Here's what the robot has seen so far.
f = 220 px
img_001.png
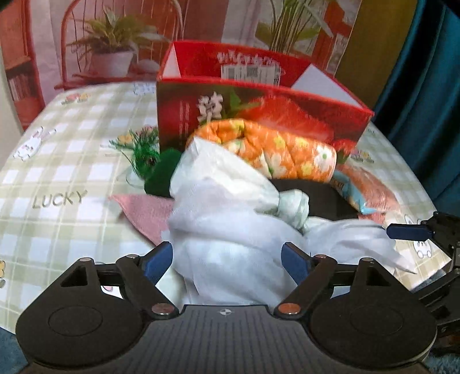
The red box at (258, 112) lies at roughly 239 mm from the camera.
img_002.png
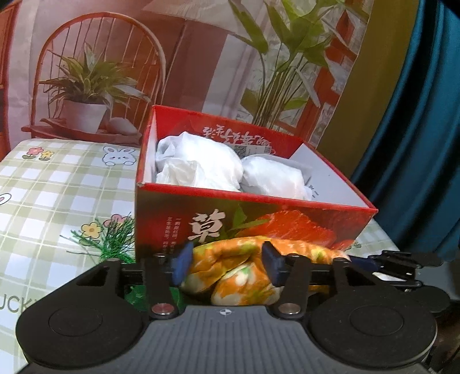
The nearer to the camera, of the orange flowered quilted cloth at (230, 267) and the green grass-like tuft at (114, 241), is the orange flowered quilted cloth.
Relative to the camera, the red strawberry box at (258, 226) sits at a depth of 196 mm.
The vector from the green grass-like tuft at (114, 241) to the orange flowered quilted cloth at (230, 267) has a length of 162 mm.
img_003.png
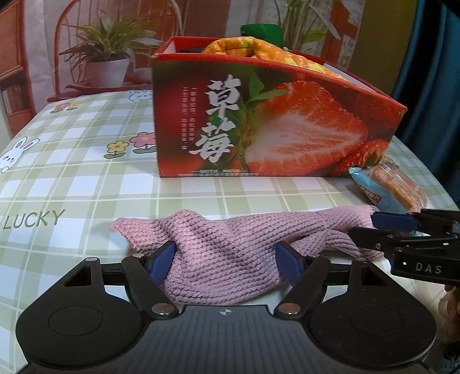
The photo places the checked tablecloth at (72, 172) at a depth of 211 mm.
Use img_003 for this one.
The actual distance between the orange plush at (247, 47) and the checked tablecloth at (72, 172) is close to 245 mm.
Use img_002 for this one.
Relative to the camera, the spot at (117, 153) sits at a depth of 404 mm.
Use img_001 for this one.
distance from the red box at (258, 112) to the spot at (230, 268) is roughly 183 mm
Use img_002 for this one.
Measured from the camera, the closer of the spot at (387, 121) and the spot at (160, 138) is the spot at (160, 138).
